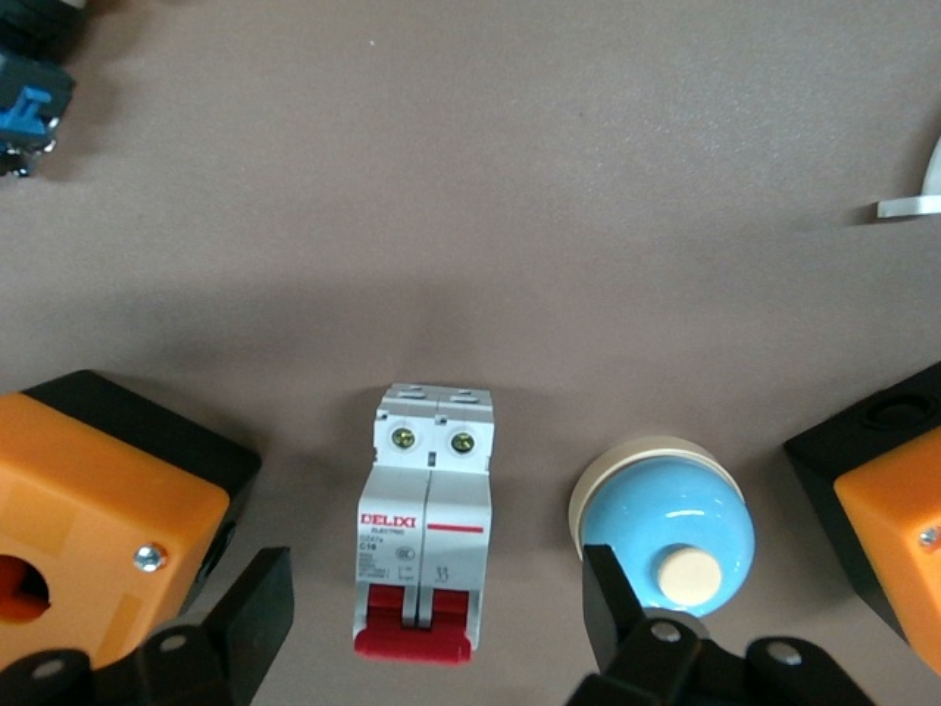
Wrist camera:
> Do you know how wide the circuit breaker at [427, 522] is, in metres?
Approx. 0.036 m
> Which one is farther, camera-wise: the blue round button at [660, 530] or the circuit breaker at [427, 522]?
The blue round button
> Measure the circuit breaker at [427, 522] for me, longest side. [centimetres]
Approx. 8.5 cm
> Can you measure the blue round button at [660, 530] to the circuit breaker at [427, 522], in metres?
Approx. 0.079 m
